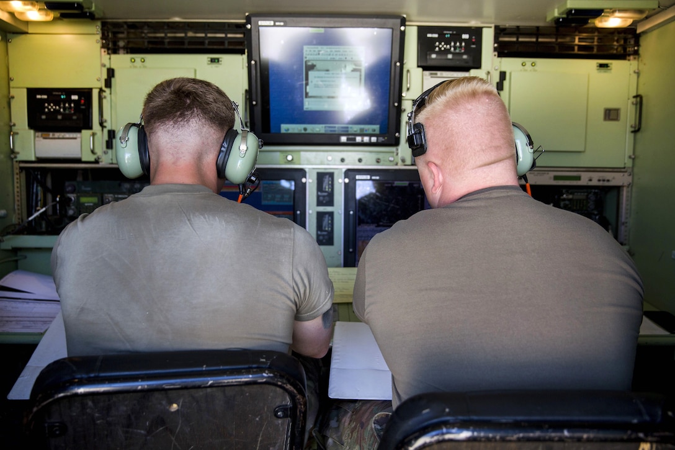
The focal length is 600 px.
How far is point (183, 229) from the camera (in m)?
0.865
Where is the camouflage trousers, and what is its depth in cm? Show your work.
Position in the image: (354, 424)
Endpoints: (316, 437), (392, 410)
Apparent size = sqrt((392 - 316)^2 + (437 - 410)^2) = 81 px
True size: about 14.4 cm
Distance = focal length * true size / apparent size = 600 * 14.4 / 81 = 106.7 cm
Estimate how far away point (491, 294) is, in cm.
76.6
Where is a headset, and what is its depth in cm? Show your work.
Position in the image: (226, 162)
Endpoints: (115, 150), (257, 155)
Apparent size = sqrt((257 - 115)^2 + (155 - 150)^2) = 142 px
True size: about 24.5 cm
Distance = focal length * true size / apparent size = 600 * 24.5 / 142 = 103.5 cm
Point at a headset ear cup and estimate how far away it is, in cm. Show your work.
Position in the image: (129, 151)
Endpoints: (127, 123), (131, 177)
Apparent size = sqrt((131 - 127)^2 + (177 - 123)^2) = 54 px
True size: about 9.6 cm
Distance = focal length * true size / apparent size = 600 * 9.6 / 54 = 106.7 cm
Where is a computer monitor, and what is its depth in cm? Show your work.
Position in the image: (324, 79)
Endpoints: (249, 72), (400, 85)
Apparent size = sqrt((400 - 249)^2 + (85 - 72)^2) = 152 px
True size: about 41.5 cm
Distance = focal length * true size / apparent size = 600 * 41.5 / 152 = 163.8 cm
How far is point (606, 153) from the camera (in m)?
1.704
